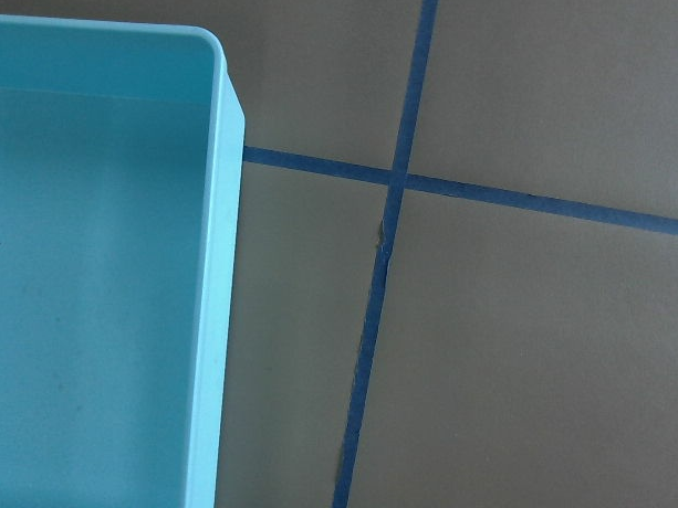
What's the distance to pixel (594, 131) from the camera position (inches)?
Roughly 13.3 in from the viewpoint.
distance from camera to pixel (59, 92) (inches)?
Somewhere near 13.4 in.
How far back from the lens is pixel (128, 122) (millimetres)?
Around 339 mm.
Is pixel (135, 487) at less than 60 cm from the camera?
Yes.
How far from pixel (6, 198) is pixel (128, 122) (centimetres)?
I get 9.8 cm.
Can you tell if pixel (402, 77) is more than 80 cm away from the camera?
No.
